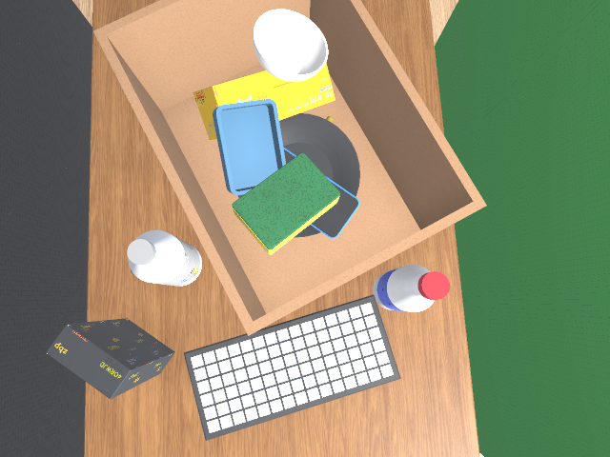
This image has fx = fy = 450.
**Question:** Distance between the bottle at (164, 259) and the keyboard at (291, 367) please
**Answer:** 255 mm

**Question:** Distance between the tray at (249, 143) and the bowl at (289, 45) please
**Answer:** 156 mm

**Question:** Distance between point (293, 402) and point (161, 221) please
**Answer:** 345 mm

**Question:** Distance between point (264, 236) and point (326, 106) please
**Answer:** 316 mm

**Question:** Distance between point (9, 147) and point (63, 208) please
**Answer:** 220 mm

